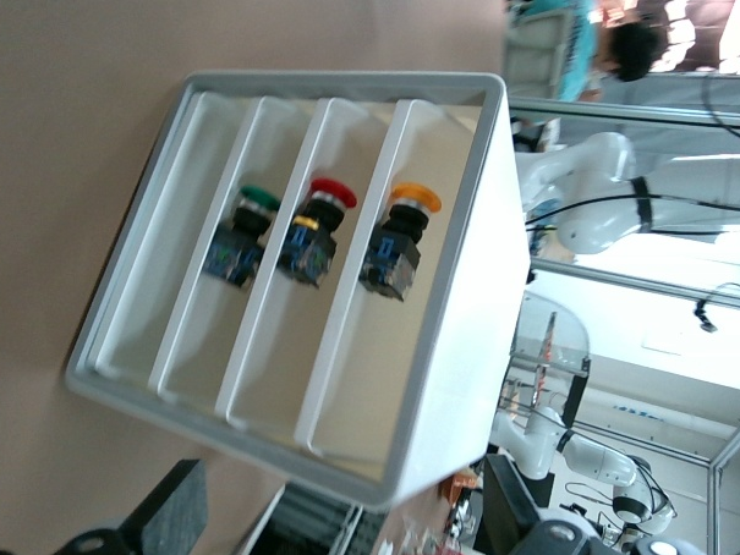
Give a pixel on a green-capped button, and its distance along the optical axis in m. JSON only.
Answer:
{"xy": [244, 232], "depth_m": 0.379}

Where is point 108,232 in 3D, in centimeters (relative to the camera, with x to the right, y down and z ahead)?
(-21.8, -3.7, 39.6)

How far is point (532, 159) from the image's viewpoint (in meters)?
0.879

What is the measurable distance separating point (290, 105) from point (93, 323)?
24.1 centimetres

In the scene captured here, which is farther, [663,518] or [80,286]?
[663,518]

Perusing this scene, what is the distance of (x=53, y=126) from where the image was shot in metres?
0.342

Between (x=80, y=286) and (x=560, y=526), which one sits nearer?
(x=560, y=526)

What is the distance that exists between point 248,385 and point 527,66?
78.23 inches

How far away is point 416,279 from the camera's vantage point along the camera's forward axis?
1.119 feet

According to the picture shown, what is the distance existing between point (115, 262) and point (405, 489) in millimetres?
298

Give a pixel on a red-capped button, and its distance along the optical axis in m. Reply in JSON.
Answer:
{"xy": [313, 229], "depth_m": 0.346}

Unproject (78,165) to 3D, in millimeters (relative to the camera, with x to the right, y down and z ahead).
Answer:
(-222, -85, 364)

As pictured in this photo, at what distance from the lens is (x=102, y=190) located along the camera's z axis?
384 millimetres

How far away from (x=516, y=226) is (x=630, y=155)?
533 mm

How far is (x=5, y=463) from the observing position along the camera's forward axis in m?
0.357

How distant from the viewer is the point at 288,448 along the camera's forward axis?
0.978 ft

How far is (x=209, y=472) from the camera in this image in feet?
1.899

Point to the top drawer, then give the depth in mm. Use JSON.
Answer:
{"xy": [305, 543], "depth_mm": 702}

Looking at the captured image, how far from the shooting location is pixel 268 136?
0.411 m

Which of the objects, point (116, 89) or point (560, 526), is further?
point (116, 89)
